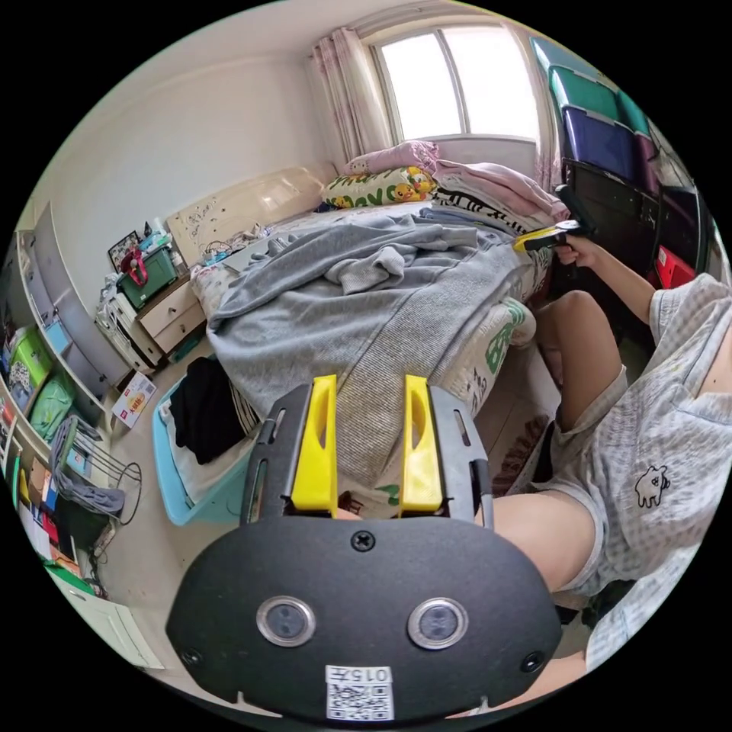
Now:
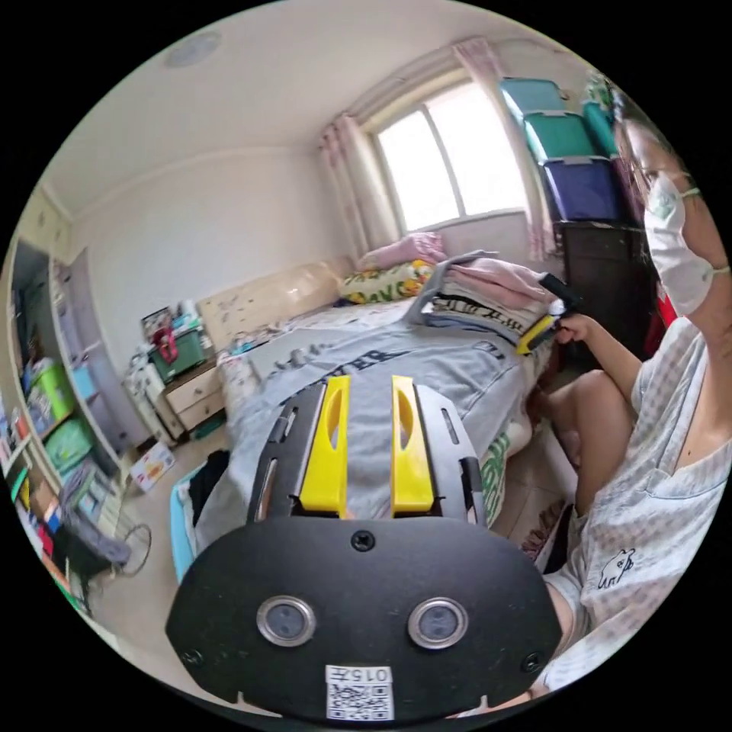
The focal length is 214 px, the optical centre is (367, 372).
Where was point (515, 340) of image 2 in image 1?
[517, 238]
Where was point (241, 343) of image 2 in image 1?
[215, 253]
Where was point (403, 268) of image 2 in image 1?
[396, 173]
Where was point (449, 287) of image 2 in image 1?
[452, 184]
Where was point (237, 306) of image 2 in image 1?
[209, 216]
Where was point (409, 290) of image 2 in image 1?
[401, 195]
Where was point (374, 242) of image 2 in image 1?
[364, 147]
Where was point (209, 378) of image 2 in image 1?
[183, 294]
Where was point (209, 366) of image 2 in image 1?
[182, 281]
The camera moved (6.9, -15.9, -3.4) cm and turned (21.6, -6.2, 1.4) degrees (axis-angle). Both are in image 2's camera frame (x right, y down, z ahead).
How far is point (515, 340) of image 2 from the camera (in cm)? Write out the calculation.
Match in image 1: (517, 238)
Lens distortion: too large to triangulate
Depth by eye ≈ 80.8 cm
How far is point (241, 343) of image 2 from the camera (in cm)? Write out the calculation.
Match in image 1: (215, 253)
Lens distortion: too large to triangulate
Depth by eye ≈ 273.8 cm
